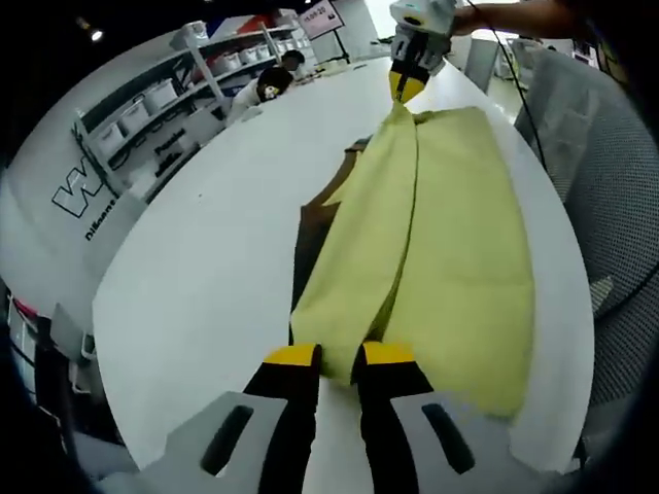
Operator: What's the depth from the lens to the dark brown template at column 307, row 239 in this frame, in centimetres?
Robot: Roughly 19.8 centimetres
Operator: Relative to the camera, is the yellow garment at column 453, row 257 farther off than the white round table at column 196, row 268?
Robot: No
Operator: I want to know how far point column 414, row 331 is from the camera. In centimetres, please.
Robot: Roughly 11.6 centimetres
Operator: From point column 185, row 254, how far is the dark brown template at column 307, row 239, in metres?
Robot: Roughly 0.213 metres
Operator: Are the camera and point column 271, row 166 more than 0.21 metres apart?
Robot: Yes
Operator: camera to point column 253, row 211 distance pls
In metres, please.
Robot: Roughly 0.268 metres
